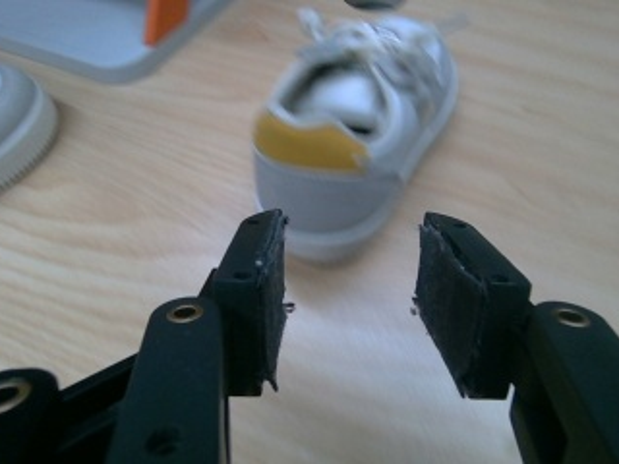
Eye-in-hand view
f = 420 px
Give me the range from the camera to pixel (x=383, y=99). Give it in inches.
6.8

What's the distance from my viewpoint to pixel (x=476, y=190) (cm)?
21.1

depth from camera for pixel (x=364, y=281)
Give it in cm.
18.4

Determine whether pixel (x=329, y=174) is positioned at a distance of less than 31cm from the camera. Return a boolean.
True

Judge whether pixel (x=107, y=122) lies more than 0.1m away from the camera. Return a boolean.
True

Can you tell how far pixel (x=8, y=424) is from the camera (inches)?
2.1

